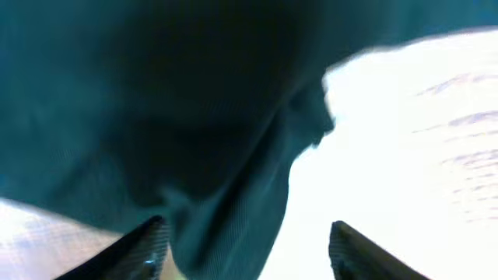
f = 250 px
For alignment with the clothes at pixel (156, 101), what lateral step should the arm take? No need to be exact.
4 cm to the left or so.
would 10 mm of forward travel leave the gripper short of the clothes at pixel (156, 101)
yes
